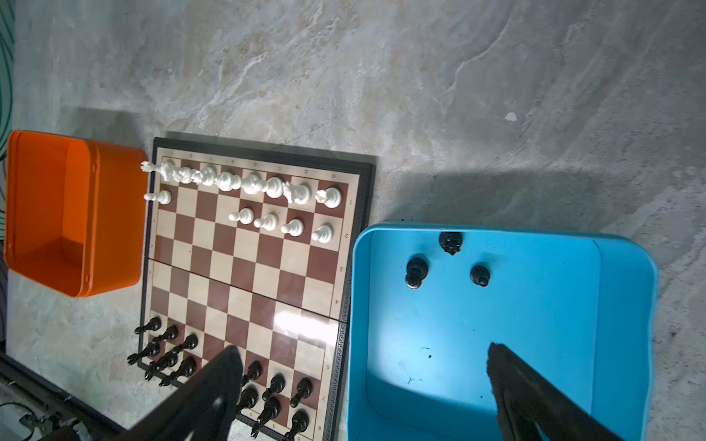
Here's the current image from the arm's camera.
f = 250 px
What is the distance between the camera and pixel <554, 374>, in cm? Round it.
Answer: 20 centimeters.
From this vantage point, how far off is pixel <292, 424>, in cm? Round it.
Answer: 25 centimeters.
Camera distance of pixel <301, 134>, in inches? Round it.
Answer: 11 inches.
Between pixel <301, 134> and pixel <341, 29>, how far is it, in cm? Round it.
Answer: 10 centimeters.
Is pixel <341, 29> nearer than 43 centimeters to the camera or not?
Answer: Yep.
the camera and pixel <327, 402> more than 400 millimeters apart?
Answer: Nope.
